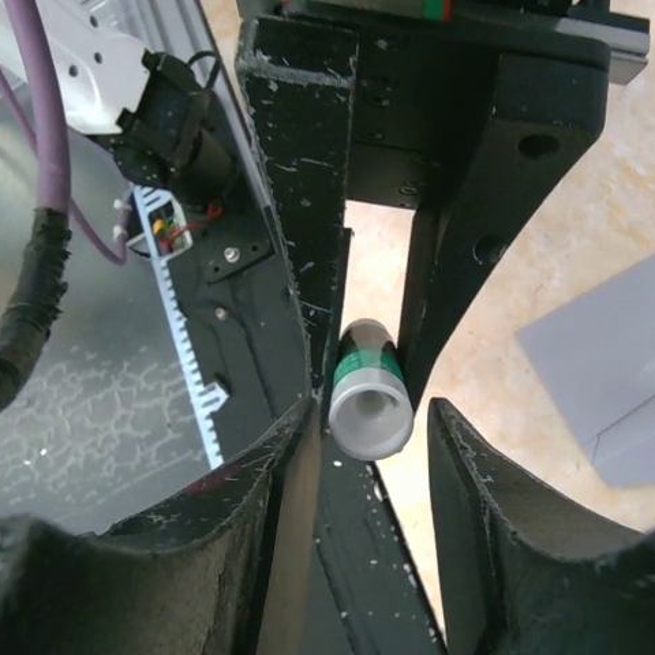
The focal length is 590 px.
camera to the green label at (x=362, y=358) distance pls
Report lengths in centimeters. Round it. 15 cm
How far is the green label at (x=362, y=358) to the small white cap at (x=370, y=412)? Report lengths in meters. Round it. 0.02 m
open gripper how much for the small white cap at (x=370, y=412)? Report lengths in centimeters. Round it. 2 cm
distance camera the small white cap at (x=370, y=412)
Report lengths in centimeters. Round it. 14 cm
